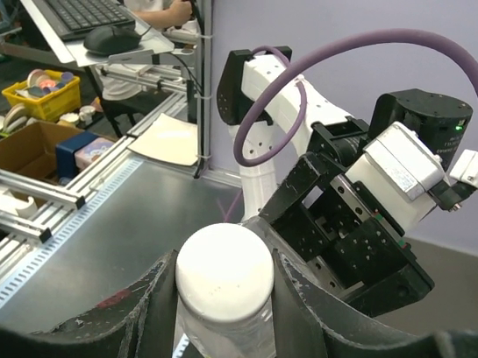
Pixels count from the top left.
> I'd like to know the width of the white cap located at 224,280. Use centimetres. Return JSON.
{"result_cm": 3.6}
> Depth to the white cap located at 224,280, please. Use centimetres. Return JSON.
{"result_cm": 12.7}
